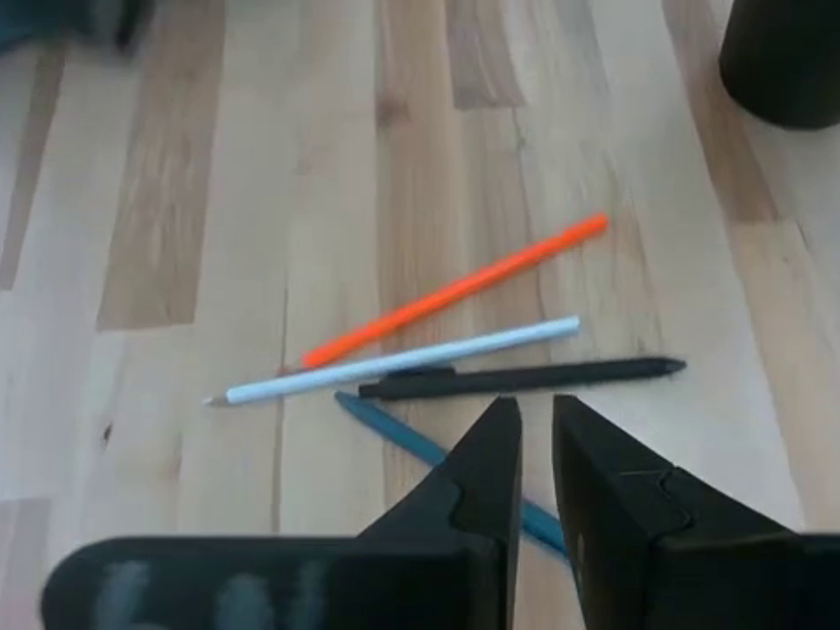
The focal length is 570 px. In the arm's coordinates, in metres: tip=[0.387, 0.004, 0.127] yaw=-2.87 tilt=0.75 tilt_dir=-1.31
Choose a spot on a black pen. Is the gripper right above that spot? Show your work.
Black pen: pixel (438, 384)
Where the gripper would land: (501, 488)
Offset right in the picture ≈ -0.028 m
Offset up in the picture ≈ 0.043 m
Picture right, in the arm's axes = (cos(yaw), sin(yaw)) = (cos(-2.87), sin(-2.87)) = (-0.963, -0.268)
Picture up, in the arm's axes = (-sin(yaw), cos(yaw)) = (0.268, -0.963)
Move = offset right * picture right + offset up * picture up = -0.028 * (-0.963, -0.268) + 0.043 * (0.268, -0.963) = (0.038, -0.034) m
New position = tip + move = (0.387, 0.004) + (0.038, -0.034) = (0.425, -0.030) m
Distance to move = sqrt(0.038^2 + (-0.034)^2) = 0.051 m
Lined up (within 0.02 m)? 0.051 >= 0.02, so no
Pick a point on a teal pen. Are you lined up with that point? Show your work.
Teal pen: pixel (539, 522)
Where the gripper would land: (501, 488)
Offset right in the picture ≈ 0.016 m
Offset up in the picture ≈ -0.015 m
Picture right, in the arm's axes = (cos(yaw), sin(yaw)) = (cos(-2.87), sin(-2.87)) = (-0.963, -0.268)
Picture up, in the arm's axes = (-sin(yaw), cos(yaw)) = (0.268, -0.963)
Move = offset right * picture right + offset up * picture up = 0.016 * (-0.963, -0.268) + (-0.015) * (0.268, -0.963) = (-0.019, 0.010) m
New position = tip + move = (0.387, 0.004) + (-0.019, 0.010) = (0.368, 0.014) m
Distance to move = sqrt((-0.019)^2 + 0.010^2) = 0.021 m
Lined up (within 0.02 m)? 0.021 >= 0.02, so no
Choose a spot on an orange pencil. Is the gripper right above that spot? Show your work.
Orange pencil: pixel (473, 282)
Where the gripper would land: (501, 488)
Offset right in the picture ≈ -0.013 m
Offset up in the picture ≈ 0.094 m
Picture right, in the arm's axes = (cos(yaw), sin(yaw)) = (cos(-2.87), sin(-2.87)) = (-0.963, -0.268)
Picture up, in the arm's axes = (-sin(yaw), cos(yaw)) = (0.268, -0.963)
Move = offset right * picture right + offset up * picture up = -0.013 * (-0.963, -0.268) + 0.094 * (0.268, -0.963) = (0.038, -0.087) m
New position = tip + move = (0.387, 0.004) + (0.038, -0.087) = (0.425, -0.083) m
Distance to move = sqrt(0.038^2 + (-0.087)^2) = 0.095 m
Lined up (within 0.02 m)? 0.095 >= 0.02, so no
